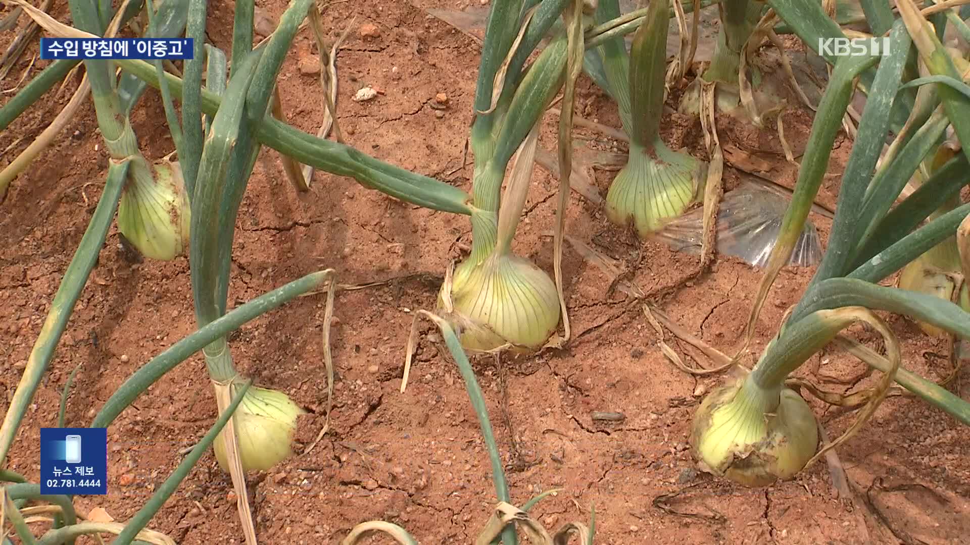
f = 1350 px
| lens-to-onion bulb located at column 754, row 433 distance | 89.6 cm |
| point column 820, row 466 z-depth | 93.9 cm |
| point column 392, row 139 range from camera | 115.4 cm |
| point-to-point distance the onion bulb located at column 754, row 433–point column 392, row 139 | 42.6 cm |
| line length point column 820, row 466 to point column 883, row 447 | 4.8 cm |
| distance from camera to point column 593, row 389 | 100.0 cm |
| point column 883, row 447 distance from lens | 94.7 cm |
